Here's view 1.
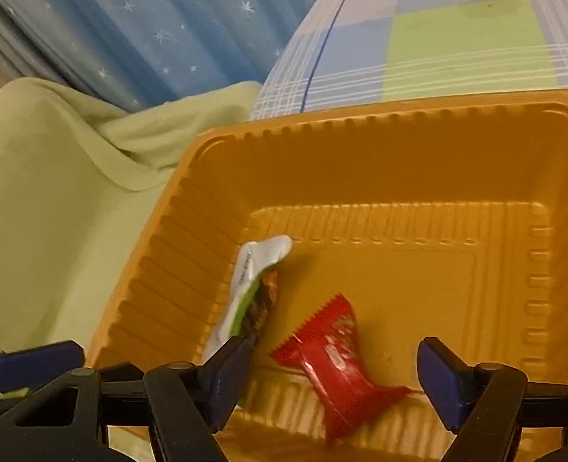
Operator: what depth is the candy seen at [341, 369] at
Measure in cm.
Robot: 20.3
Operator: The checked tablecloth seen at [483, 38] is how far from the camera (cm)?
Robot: 34.6
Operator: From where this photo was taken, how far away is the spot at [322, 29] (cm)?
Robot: 47.8
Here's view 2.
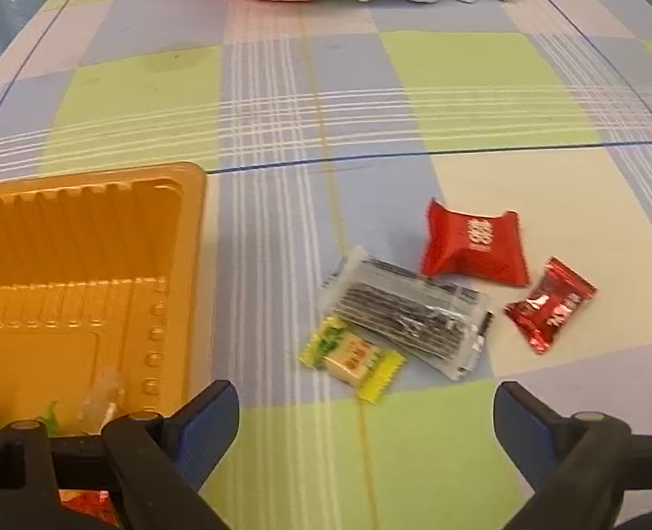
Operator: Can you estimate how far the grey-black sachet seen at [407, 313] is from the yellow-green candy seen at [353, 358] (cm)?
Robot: 3.6
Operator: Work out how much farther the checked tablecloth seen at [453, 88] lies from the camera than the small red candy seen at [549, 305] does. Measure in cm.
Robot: 14.3
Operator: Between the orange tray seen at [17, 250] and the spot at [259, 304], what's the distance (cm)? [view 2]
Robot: 15.6
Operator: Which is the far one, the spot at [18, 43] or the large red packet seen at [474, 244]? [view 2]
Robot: spot at [18, 43]
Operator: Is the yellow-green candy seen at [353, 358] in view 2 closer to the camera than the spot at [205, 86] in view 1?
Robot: yes
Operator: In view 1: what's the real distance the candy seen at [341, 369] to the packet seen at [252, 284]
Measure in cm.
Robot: 8.6
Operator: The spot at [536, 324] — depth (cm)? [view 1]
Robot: 19.7
